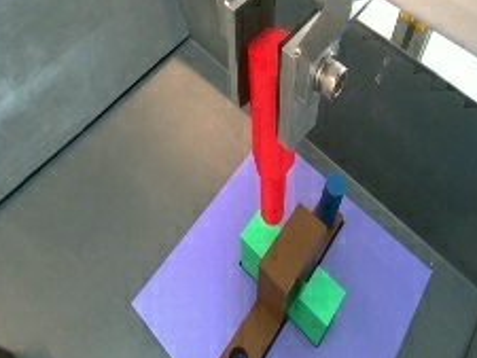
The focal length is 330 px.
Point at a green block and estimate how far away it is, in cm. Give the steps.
Location: (314, 308)
Edges: (301, 331), (331, 280)
Apparent size = sqrt((331 - 301)^2 + (331 - 280)^2) = 59 px
Real size: about 5.5 cm
Depth = focal length * real size / apparent size = 330 * 5.5 / 59 = 30.8 cm
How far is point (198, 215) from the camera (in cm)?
44.3
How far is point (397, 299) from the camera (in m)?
0.346
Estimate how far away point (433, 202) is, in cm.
39.6
